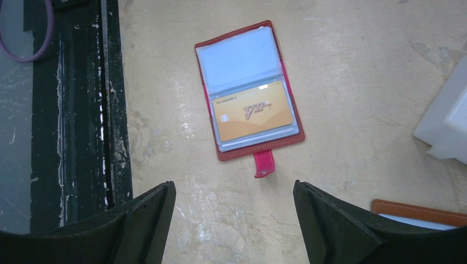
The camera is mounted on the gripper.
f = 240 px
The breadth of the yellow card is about 5.3 centimetres.
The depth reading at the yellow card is 28.0 centimetres.
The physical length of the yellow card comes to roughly 8.5 centimetres.
